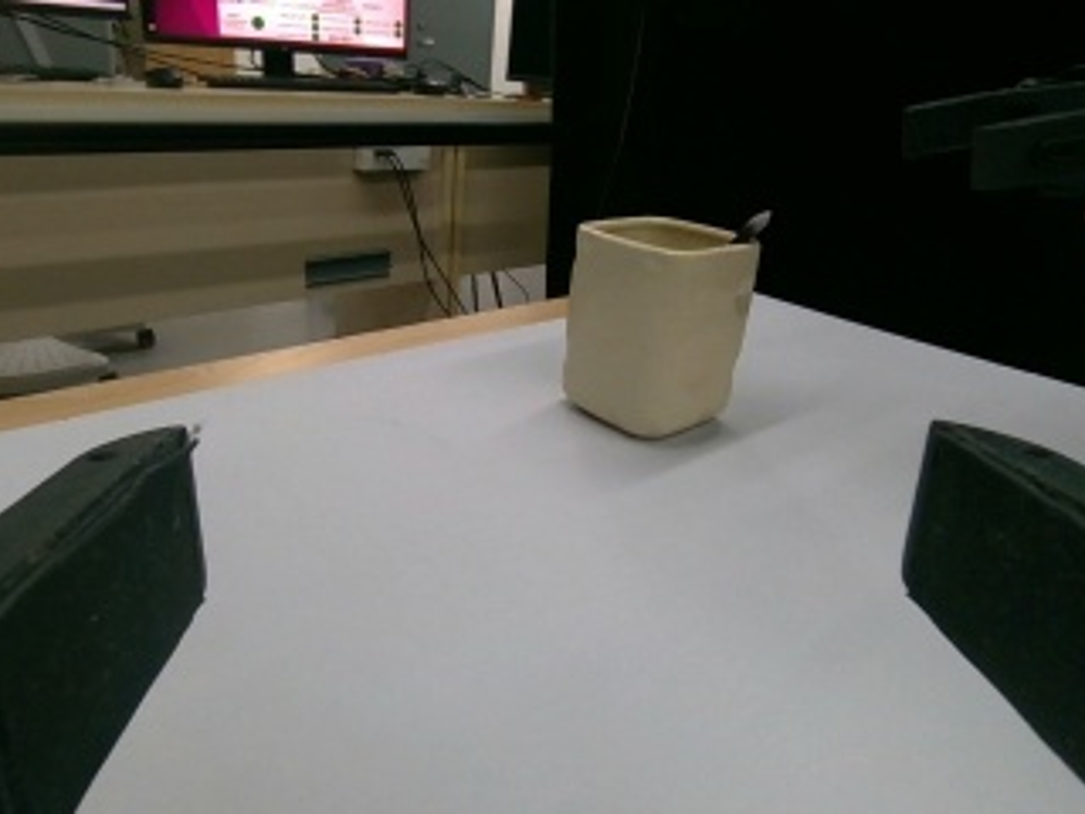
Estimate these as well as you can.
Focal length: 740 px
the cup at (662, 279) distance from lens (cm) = 37.0
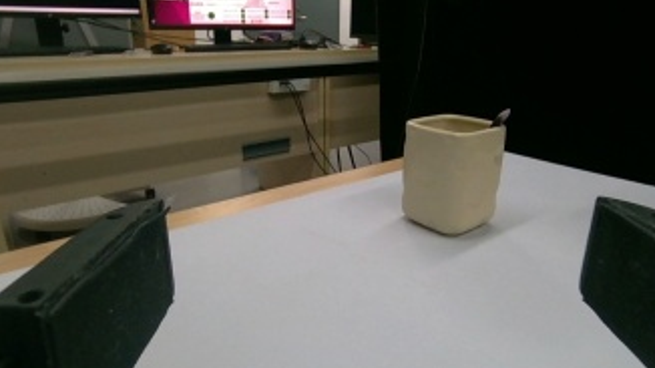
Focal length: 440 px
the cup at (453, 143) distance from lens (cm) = 40.8
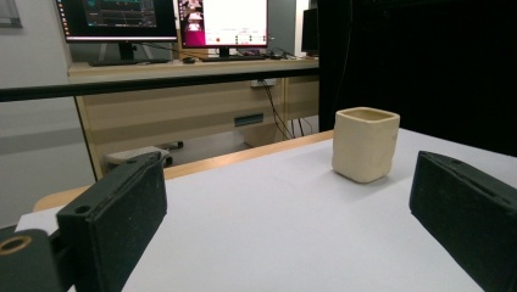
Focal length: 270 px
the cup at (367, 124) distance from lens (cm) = 39.1
